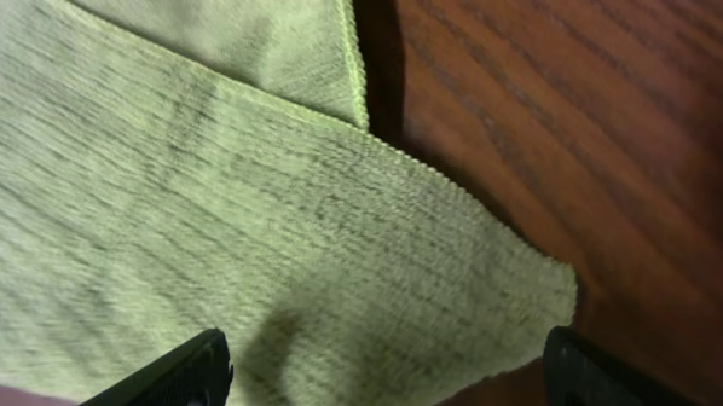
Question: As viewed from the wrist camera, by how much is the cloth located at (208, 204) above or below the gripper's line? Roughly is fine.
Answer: up 13 mm

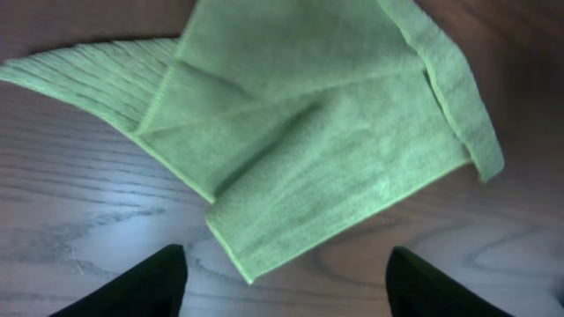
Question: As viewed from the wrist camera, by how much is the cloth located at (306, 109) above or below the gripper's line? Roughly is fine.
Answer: up 7 mm

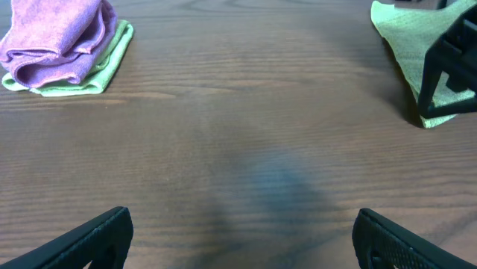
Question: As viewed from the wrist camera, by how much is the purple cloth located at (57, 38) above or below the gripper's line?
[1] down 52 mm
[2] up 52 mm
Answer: [2]

